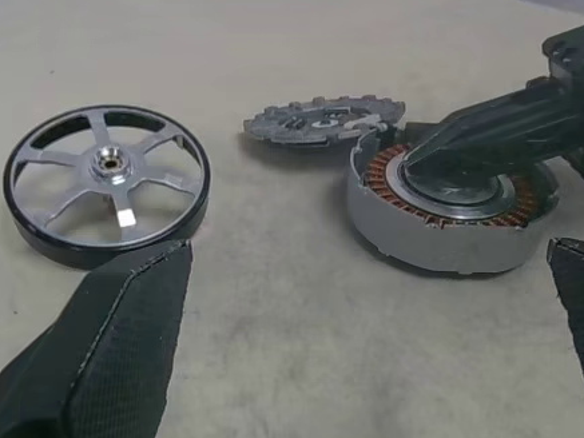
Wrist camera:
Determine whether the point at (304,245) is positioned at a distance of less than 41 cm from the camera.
Yes
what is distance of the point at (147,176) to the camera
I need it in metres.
Around 0.227 m
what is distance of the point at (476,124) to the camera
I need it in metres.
Around 0.209 m
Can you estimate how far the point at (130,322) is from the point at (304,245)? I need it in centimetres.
Around 15.8 cm
